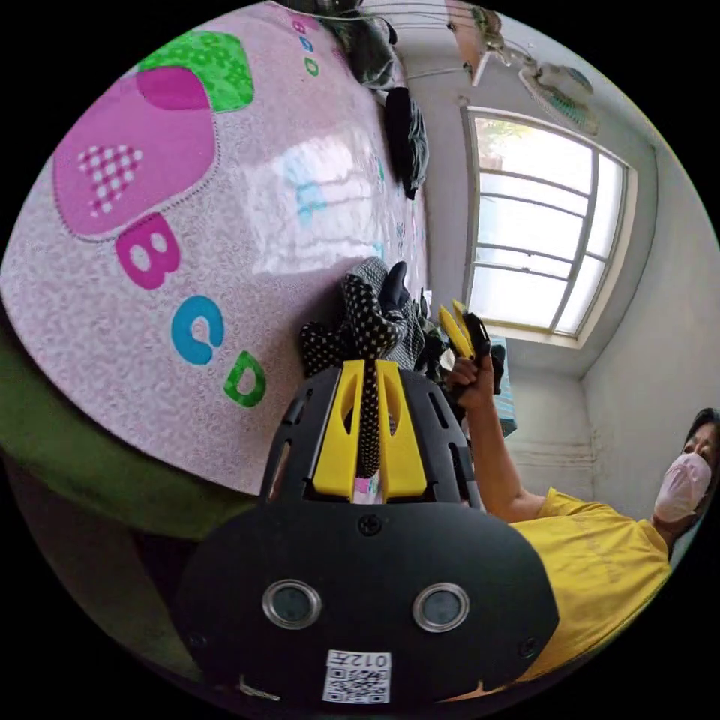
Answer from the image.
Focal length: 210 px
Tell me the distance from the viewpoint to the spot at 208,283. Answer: about 12.4 centimeters
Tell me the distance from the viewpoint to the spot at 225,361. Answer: about 14.9 centimeters
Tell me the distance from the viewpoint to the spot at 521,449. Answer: about 216.0 centimeters
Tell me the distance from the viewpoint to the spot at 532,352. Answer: about 259.2 centimeters
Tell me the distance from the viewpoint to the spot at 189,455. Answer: about 11.6 centimeters
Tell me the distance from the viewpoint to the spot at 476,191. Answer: about 144.5 centimeters
